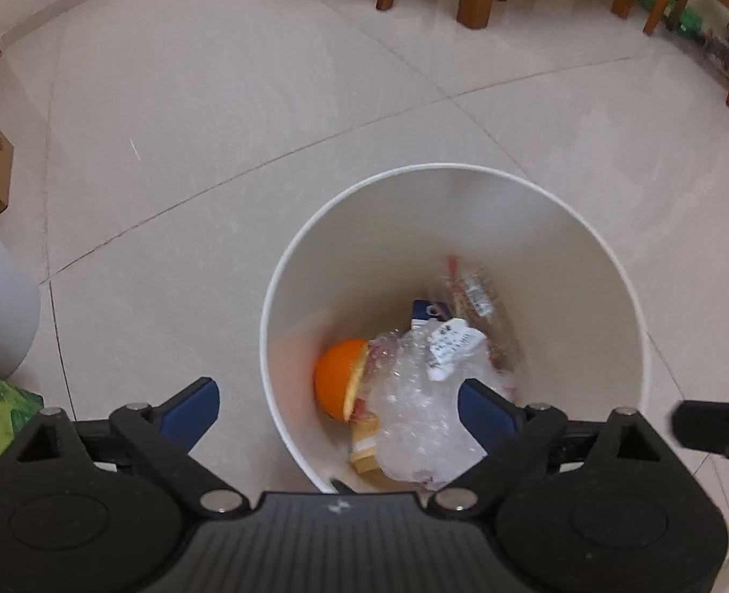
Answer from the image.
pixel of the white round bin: (547,228)
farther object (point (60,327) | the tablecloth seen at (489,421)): not in this picture
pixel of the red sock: not in the image
